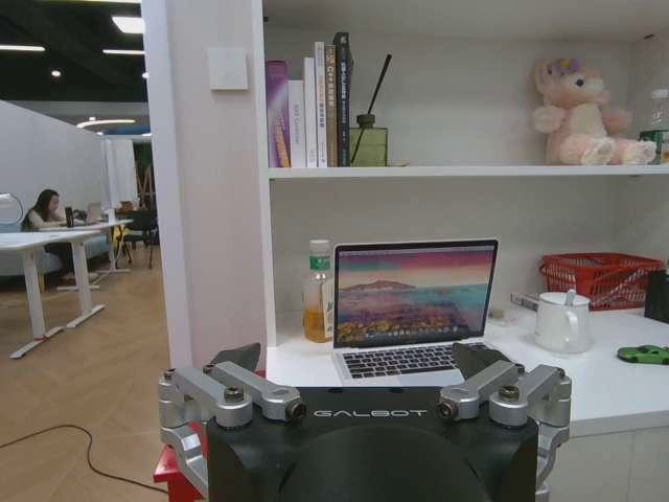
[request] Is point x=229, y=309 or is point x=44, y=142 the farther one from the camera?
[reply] Point x=44, y=142.
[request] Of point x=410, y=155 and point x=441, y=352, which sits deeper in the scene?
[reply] Point x=410, y=155.
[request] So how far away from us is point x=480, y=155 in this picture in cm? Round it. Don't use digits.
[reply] One hundred seven centimetres.
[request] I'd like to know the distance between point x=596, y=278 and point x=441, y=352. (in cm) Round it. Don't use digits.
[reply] Fifty centimetres.
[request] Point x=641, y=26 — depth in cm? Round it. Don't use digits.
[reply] Ninety-six centimetres.
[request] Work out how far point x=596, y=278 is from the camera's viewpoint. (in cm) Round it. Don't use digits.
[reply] Ninety-seven centimetres.
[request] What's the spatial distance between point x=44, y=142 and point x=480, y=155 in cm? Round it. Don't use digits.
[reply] Five hundred thirty centimetres.
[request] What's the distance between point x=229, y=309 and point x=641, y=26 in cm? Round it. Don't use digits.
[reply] One hundred twenty centimetres.
